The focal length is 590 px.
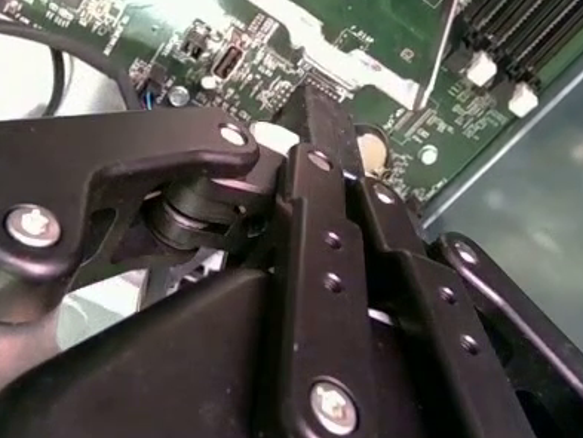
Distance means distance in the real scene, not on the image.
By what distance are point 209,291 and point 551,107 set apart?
0.179 metres

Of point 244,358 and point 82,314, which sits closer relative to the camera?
point 244,358

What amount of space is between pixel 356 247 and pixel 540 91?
0.157 meters

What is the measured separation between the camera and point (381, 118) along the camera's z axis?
0.229 meters

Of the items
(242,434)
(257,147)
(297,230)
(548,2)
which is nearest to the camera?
(242,434)

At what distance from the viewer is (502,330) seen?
0.115 meters

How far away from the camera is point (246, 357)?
7.8 cm

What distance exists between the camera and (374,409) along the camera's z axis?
7.1 centimetres

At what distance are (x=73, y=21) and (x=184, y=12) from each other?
41mm

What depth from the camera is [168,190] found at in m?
0.111

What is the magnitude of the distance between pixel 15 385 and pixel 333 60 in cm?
11.7

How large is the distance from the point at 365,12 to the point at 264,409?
0.168 meters

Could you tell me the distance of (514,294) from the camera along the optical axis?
0.122 metres

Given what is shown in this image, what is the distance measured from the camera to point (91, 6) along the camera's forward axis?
200mm

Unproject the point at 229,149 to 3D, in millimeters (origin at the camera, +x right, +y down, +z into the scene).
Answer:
(-12, -13, 111)

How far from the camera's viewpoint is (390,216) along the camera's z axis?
12.5 centimetres

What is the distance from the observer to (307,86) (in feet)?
0.528

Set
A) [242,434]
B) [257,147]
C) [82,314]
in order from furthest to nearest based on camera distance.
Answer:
[82,314]
[257,147]
[242,434]

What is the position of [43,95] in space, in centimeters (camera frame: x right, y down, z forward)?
(-10.2, -5.0, 23.3)

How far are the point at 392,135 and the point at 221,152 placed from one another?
13.8 cm

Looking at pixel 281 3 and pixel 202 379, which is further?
pixel 281 3

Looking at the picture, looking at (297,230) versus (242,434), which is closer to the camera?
(242,434)

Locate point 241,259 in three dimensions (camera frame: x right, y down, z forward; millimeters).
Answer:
(-10, 8, 121)
